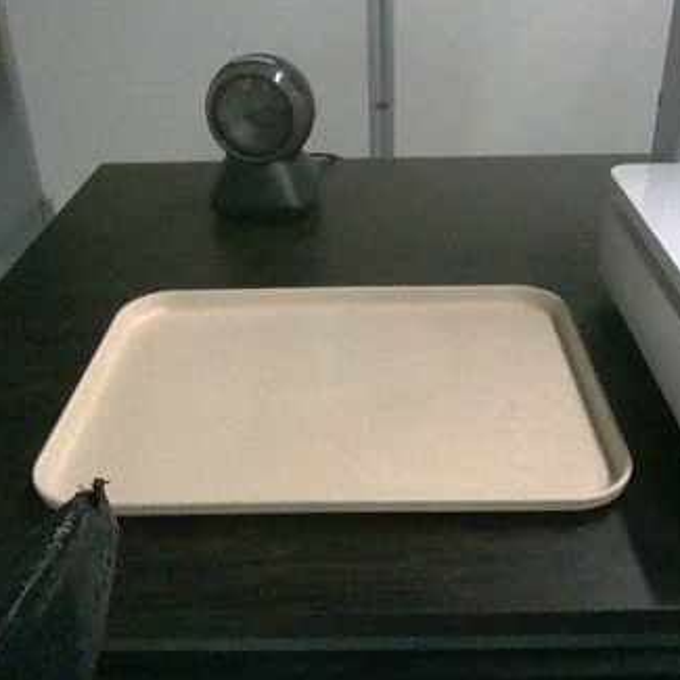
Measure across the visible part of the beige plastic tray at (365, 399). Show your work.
Real span ≈ 30.5 cm
Edge pixels: (69, 403), (602, 397)
Apparent span = sqrt((602 - 69)^2 + (403 - 397)^2) = 533 px
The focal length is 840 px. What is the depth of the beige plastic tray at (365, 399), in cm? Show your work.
Depth = focal length * real span / apparent span = 840 * 30.5 / 533 = 48.1 cm
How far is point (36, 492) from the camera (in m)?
0.430
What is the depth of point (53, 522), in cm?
9.1
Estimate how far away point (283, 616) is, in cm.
36.4
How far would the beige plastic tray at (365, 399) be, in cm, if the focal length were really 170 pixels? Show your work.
Depth = focal length * real span / apparent span = 170 * 30.5 / 533 = 9.7 cm
